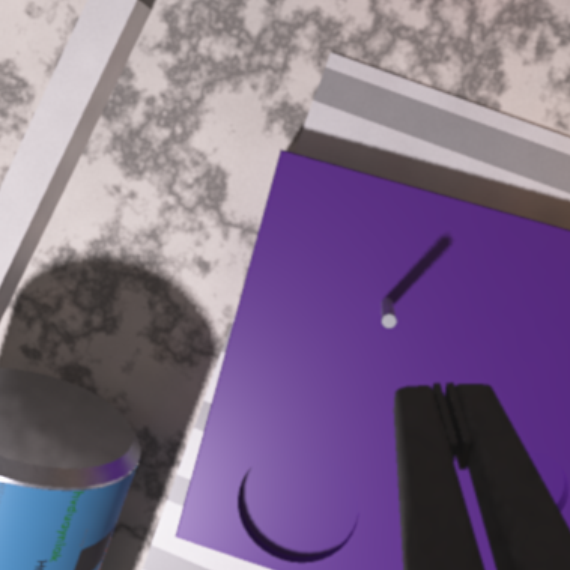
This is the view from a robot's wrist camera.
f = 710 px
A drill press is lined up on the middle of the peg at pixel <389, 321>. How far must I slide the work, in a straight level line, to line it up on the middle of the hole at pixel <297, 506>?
8.0cm

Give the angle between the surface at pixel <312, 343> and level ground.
0°

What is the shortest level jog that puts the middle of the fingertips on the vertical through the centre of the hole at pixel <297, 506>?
8.5cm

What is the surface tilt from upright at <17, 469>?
41°

